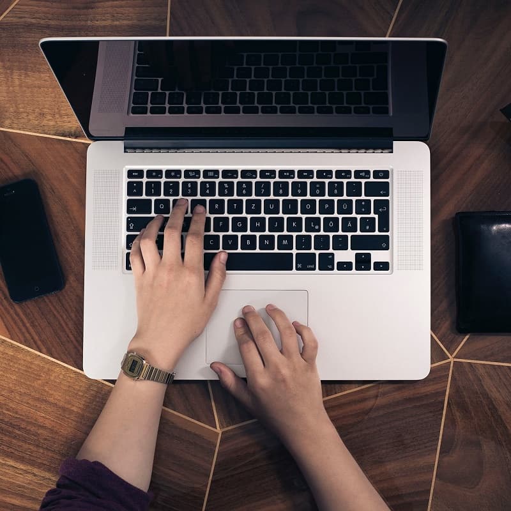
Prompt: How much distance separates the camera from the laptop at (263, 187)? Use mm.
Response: 698 millimetres

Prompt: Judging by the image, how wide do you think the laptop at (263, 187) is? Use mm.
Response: 377 millimetres

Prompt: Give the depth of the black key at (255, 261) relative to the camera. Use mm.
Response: 696 millimetres

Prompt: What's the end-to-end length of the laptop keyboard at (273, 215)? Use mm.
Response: 269 millimetres

